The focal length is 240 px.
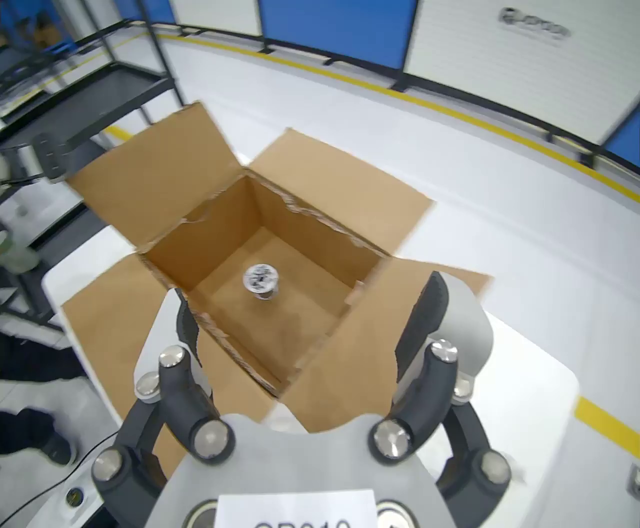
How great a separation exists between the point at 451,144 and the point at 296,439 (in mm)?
2069

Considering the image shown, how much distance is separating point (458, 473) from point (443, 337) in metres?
0.038

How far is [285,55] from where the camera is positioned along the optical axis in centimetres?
247.5

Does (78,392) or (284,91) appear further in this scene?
(284,91)

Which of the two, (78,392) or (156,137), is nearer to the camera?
(156,137)

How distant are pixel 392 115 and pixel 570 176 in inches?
50.98

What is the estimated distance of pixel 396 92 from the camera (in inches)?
79.94

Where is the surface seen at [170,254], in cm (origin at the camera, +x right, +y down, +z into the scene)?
(-24.1, -1.0, 40.7)

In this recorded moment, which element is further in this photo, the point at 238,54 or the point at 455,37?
the point at 238,54

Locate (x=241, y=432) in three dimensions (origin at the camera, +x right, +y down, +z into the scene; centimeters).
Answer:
(-1.8, 4.3, 6.0)

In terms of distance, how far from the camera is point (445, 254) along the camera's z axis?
121.8cm

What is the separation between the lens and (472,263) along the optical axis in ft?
3.885

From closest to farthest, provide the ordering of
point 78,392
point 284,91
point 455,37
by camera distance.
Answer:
point 78,392 < point 455,37 < point 284,91

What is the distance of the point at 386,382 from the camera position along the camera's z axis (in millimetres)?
211

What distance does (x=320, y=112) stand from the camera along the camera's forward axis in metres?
1.909

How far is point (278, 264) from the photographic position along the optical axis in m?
0.506

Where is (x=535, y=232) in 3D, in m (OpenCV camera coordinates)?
(1.235, -0.159, 1.256)

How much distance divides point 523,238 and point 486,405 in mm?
1275

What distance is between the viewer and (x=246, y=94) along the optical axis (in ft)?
6.852

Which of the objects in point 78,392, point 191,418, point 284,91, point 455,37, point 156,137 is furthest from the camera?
point 284,91

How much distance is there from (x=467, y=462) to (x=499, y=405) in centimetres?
43.0

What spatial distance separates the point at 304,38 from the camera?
222.9 centimetres

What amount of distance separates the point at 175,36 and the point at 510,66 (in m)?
3.757
